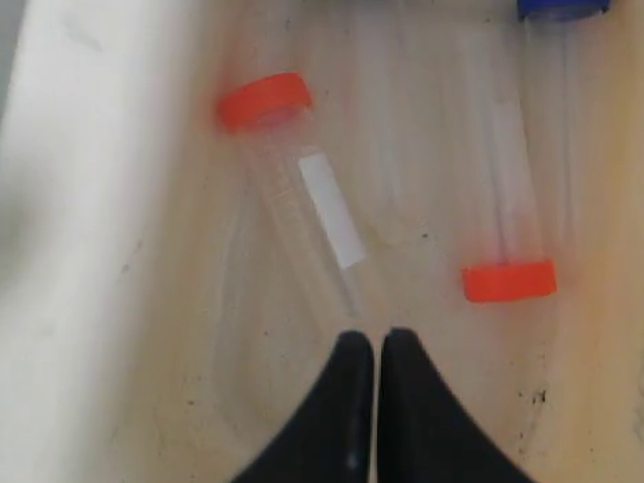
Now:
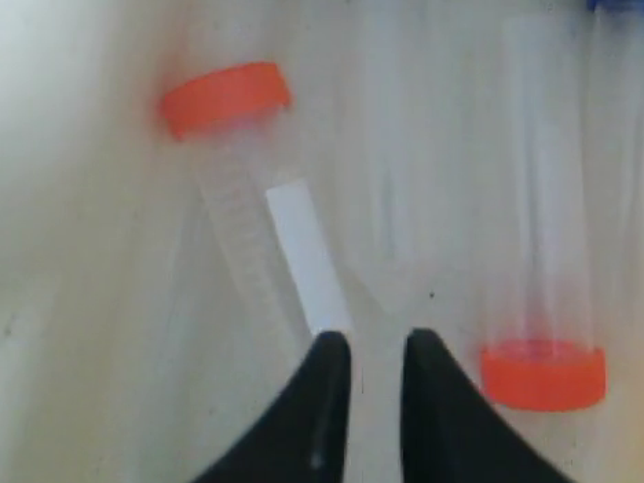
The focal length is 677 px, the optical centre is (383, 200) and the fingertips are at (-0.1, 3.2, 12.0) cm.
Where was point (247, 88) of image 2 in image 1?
[280, 91]
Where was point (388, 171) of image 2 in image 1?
[385, 147]
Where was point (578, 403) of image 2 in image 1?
[534, 291]
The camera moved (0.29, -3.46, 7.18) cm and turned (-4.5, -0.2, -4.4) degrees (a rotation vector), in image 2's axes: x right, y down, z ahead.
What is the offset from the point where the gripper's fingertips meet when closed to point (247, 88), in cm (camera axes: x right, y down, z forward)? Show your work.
In image 1: (280, 91)
Lens distortion: small
With the camera's turn undone = (280, 91) rotated by (4.5, 0.2, 4.4) degrees = (292, 28)
Parallax in y = 28 − 88 = -60 px
Pixels from centre = 28 − 200 = -172 px
Depth = (focal length × move down − pixels from centre × move ahead) / parallax = (677 × (-3.46) − (-172) × 7.18) / (-60) = (-2342.42 − (-1234.96)) / (-60) = -1107.46 / (-60) = 18.5 cm
Right of the camera = (x − centre x) × depth / focal length = (247 − 383) × 18.5 / 677 = -3.7 cm
Down from the camera = (y − centre y) × depth / focal length = (88 − 200) × 18.5 / 677 = -3.1 cm
Offset = (right, down, depth) − fingertips = (-3.7, -3.1, 18.5) − (-0.1, 3.2, 12.0) = (-3.6, -6.3, 6.5) cm
Is that point where the fingertips would close? no
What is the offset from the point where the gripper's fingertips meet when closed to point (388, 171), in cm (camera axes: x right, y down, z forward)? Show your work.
In image 1: (385, 147)
Lens distortion: small
With the camera's turn undone = (385, 147) rotated by (4.5, 0.2, 4.4) degrees = (394, 94)
Parallax in y = 94 − 171 = -77 px
Pixels from centre = 94 − 200 = -106 px
Depth = (focal length × move down − pixels from centre × move ahead) / parallax = (677 × (-3.46) − (-106) × 7.18) / (-77) = (-2342.42 − (-761.08)) / (-77) = -1581.34 / (-77) = 20.5 cm
Right of the camera = (x − centre x) × depth / focal length = (388 − 383) × 20.5 / 677 = 0.2 cm
Down from the camera = (y − centre y) × depth / focal length = (171 − 200) × 20.5 / 677 = -0.9 cm
Offset = (right, down, depth) − fingertips = (0.2, -0.9, 20.5) − (-0.1, 3.2, 12.0) = (0.3, -4.1, 8.5) cm
Is that point where the fingertips would close? no
